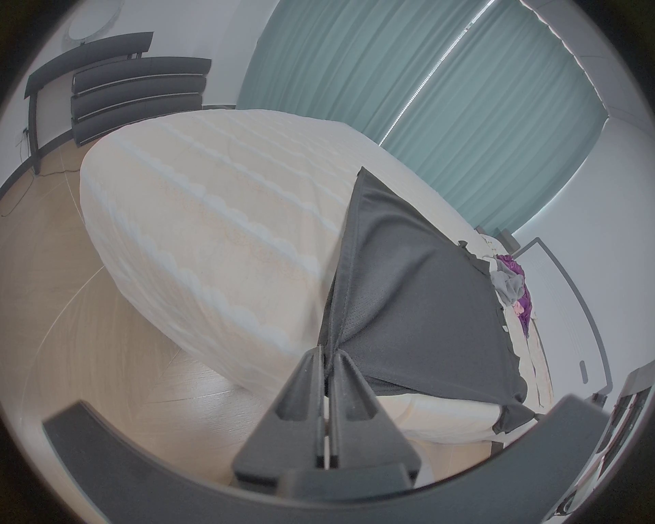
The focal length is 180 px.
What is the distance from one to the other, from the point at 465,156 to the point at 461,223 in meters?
0.86

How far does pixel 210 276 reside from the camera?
0.13 meters

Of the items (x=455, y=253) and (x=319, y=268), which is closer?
(x=319, y=268)

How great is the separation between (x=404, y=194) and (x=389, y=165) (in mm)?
325

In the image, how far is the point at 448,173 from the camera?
1306 millimetres

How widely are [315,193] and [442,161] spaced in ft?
5.42

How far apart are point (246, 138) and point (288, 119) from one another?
1.042ft

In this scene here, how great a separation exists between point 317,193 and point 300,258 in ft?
0.43

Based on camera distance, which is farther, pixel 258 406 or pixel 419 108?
pixel 419 108

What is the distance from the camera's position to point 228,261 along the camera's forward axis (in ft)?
0.46

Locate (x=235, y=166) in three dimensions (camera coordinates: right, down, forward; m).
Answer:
(-0.125, -0.130, 0.206)

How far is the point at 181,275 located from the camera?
0.12 metres

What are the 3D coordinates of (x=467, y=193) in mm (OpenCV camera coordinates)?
(1343, -656, 1352)

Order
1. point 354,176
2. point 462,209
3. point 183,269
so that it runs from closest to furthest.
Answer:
point 183,269
point 354,176
point 462,209

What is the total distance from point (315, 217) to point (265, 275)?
0.346 feet

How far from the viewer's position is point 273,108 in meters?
1.46

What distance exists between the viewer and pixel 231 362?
178 mm

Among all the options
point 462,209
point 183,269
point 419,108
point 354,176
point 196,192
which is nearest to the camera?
point 183,269

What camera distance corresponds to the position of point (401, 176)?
71.1 cm

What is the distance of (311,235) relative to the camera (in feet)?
0.65

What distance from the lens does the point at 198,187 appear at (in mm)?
159

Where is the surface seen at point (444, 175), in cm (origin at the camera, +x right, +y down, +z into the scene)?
(106.4, -78.9, 133.3)

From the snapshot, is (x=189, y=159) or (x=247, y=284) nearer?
(x=247, y=284)
